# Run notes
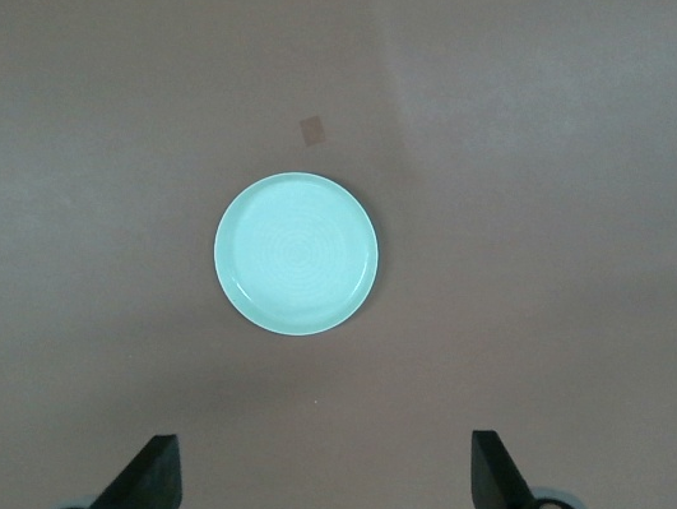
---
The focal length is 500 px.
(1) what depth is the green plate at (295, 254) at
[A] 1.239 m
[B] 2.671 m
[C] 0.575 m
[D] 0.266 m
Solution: C
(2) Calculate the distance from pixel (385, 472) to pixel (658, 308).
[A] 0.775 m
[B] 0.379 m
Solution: B
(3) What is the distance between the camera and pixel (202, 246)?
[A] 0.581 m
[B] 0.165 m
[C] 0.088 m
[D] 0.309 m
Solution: A
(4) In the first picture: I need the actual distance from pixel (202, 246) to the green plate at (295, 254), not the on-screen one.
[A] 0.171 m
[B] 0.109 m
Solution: B
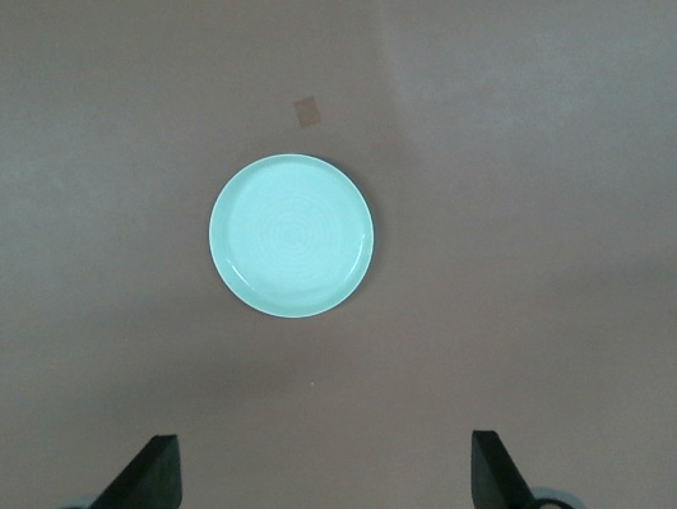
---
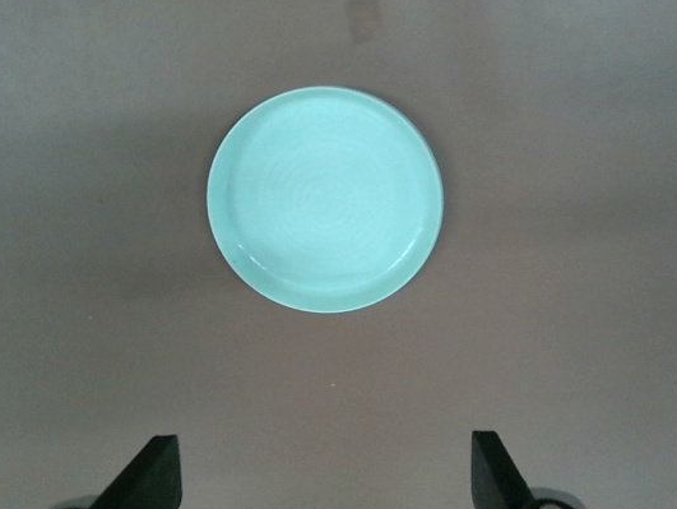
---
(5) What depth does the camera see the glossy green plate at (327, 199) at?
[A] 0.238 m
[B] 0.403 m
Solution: B
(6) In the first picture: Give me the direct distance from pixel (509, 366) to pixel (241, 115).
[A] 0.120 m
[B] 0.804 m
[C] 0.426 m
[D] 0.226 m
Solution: C
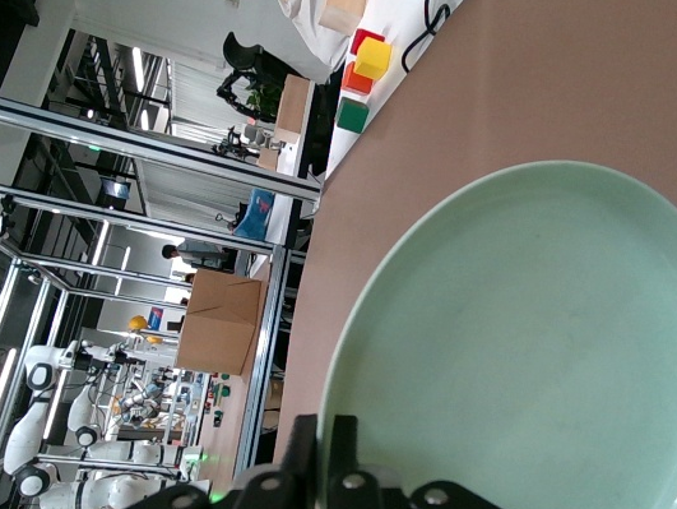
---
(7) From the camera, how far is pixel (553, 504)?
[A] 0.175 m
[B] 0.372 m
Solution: A
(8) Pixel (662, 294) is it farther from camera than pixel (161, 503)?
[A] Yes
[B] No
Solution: A
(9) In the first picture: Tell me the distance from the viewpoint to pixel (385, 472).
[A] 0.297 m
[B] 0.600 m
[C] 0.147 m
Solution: B
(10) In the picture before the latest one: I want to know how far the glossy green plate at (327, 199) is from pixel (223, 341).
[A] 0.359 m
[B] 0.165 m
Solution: B
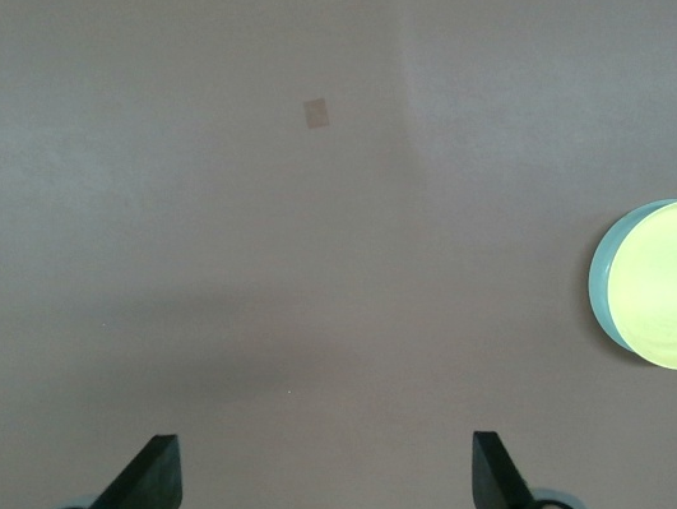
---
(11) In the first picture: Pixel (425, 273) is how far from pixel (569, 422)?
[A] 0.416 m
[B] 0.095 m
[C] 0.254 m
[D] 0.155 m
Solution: C
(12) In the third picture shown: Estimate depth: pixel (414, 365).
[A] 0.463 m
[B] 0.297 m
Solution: A
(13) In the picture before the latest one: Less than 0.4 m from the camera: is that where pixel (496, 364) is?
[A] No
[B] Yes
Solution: B
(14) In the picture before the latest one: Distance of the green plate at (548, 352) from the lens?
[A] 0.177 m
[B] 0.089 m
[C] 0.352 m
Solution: A
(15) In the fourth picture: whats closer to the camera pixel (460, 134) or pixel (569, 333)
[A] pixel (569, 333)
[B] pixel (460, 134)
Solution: A
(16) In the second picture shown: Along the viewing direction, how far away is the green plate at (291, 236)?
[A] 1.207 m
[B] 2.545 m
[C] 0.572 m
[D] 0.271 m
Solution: C
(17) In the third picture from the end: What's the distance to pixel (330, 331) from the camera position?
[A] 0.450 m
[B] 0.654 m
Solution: A
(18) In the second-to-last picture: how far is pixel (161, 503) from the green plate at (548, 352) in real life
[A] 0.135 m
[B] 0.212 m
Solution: A
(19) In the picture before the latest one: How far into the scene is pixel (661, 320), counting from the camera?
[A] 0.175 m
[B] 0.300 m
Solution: A
